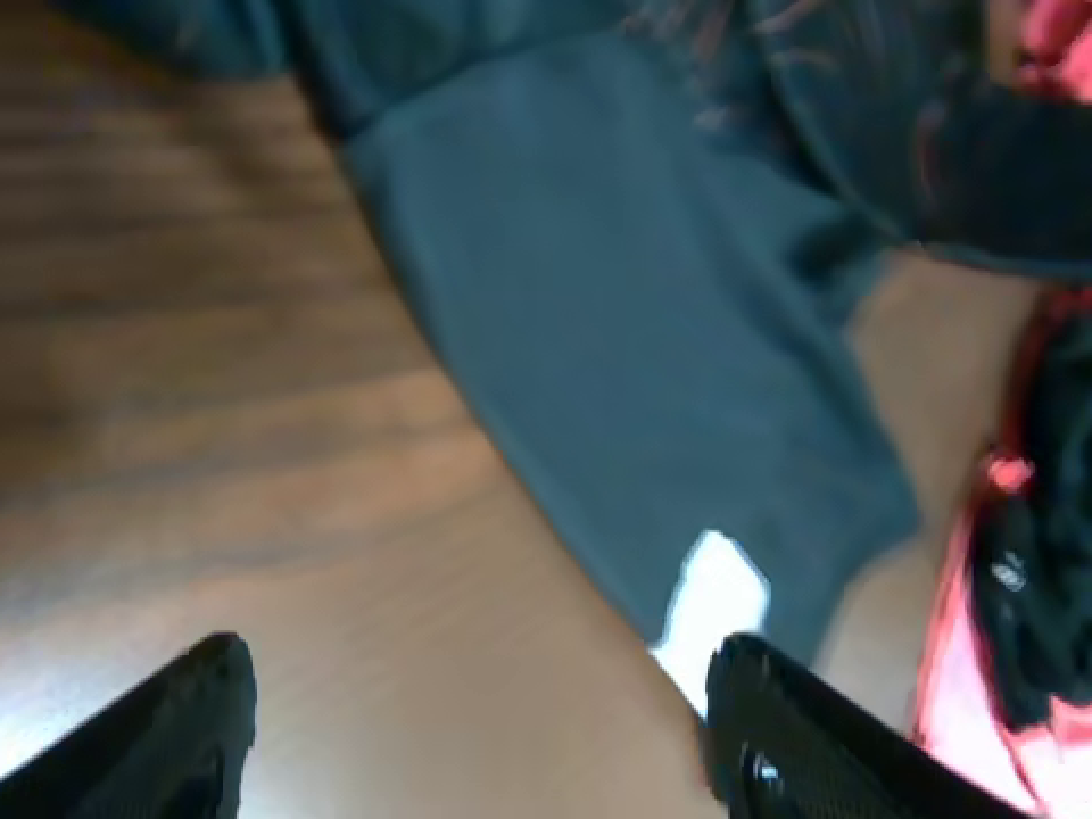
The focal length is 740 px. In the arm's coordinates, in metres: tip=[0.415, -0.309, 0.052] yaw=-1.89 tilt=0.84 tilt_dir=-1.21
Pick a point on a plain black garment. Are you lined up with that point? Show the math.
Plain black garment: at (1079, 583)
Spot straight below the gripper: (272, 592)
Gap right in the image ~ 0.424 m
Gap up in the image ~ -0.043 m
Image right, in the arm's axes = (cos(yaw), sin(yaw)) = (cos(-1.89), sin(-1.89)) = (-0.314, -0.949)
Image up, in the arm's axes = (-sin(yaw), cos(yaw)) = (0.949, -0.314)
Move = gap right * image right + gap up * image up = 0.424 * (-0.314, -0.949) + (-0.043) * (0.949, -0.314) = (-0.174, -0.389) m
Target = tip + move = (0.415, -0.309) + (-0.174, -0.389) = (0.241, -0.698) m
Distance to move = sqrt((-0.174)**2 + (-0.389)**2) = 0.426 m
Lined up (within 0.02 m)? 0.426 >= 0.02, so no
